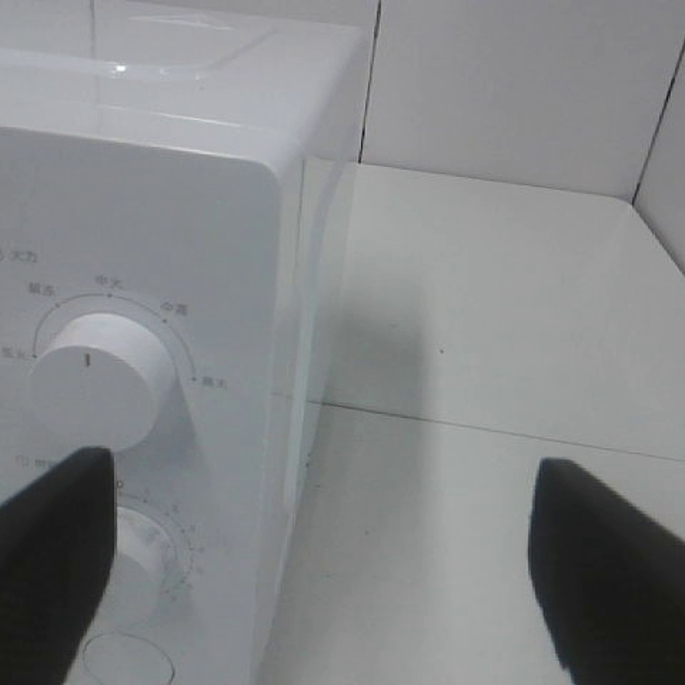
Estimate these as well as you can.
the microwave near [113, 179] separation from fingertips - 11.5 centimeters.
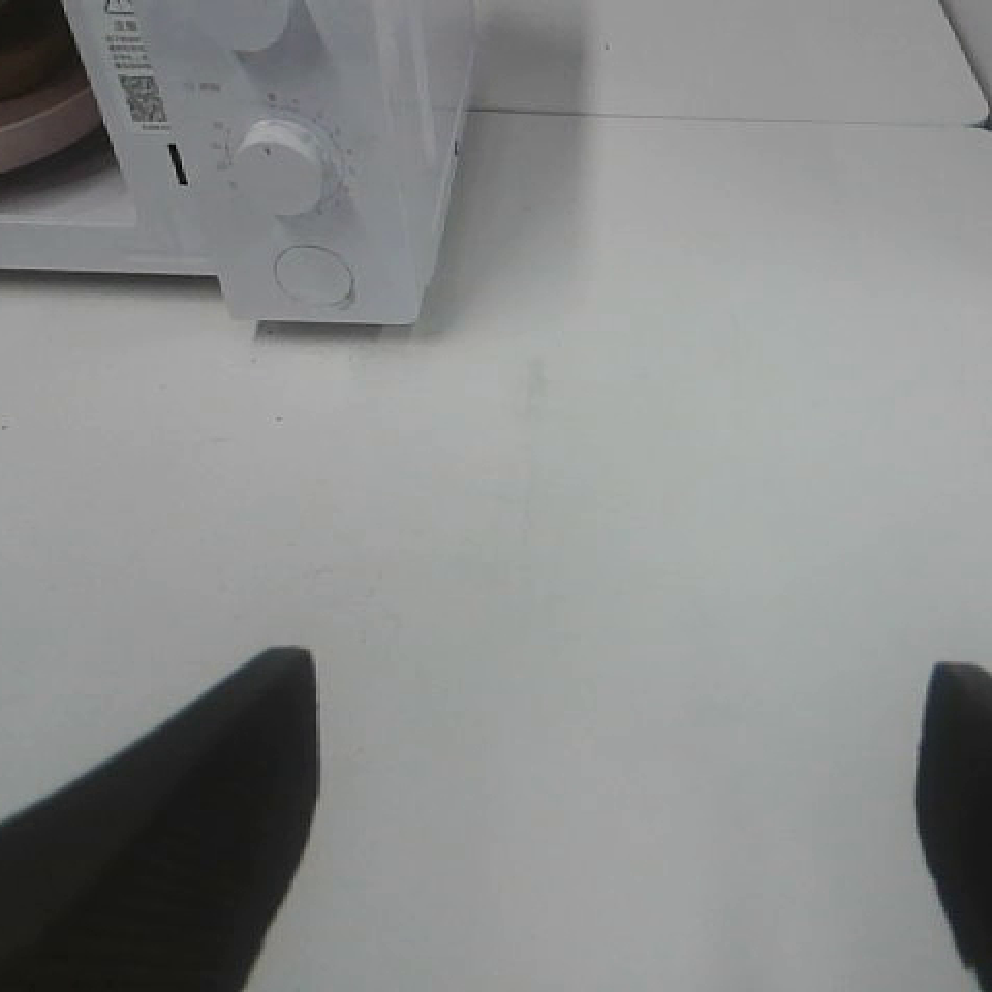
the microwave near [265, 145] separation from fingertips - 37.6 centimeters.
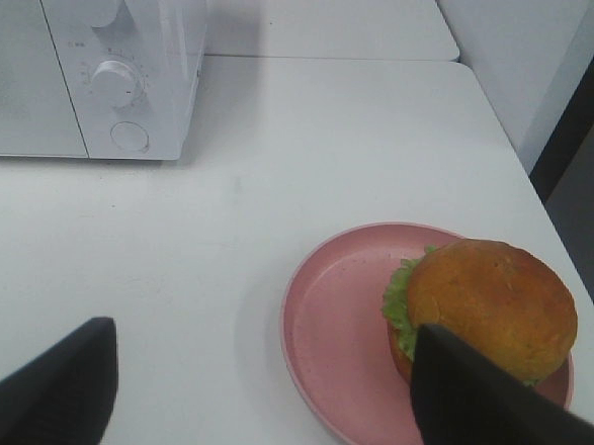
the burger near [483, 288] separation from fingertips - 23.3 centimeters.
